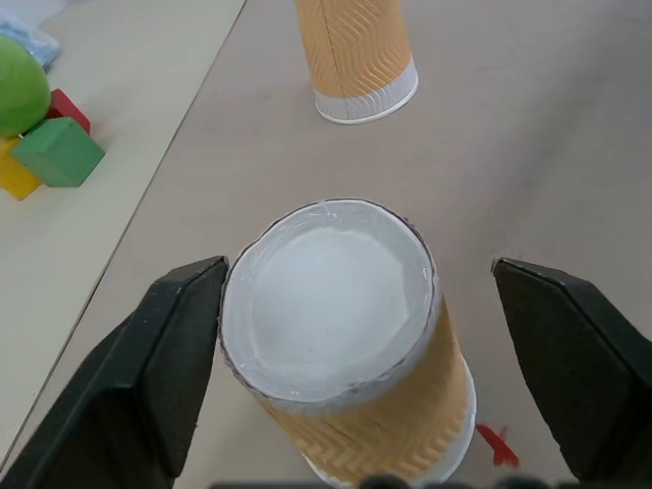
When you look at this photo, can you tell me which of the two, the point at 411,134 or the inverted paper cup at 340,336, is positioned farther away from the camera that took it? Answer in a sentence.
Given the point at 411,134 and the inverted paper cup at 340,336, the farther one from the lens is the point at 411,134.
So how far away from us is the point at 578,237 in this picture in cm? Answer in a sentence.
The camera depth at the point at 578,237 is 16.9 centimeters.
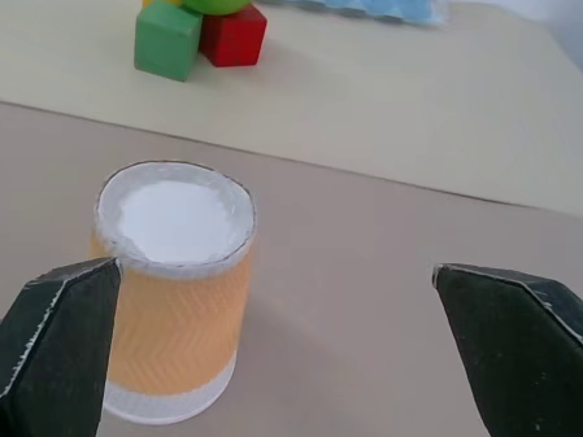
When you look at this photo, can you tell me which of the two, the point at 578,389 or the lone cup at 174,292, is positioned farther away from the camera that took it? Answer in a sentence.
Given the point at 578,389 and the lone cup at 174,292, the farther one from the lens is the lone cup at 174,292.
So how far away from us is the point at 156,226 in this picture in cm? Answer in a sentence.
The camera depth at the point at 156,226 is 17.5 centimeters.
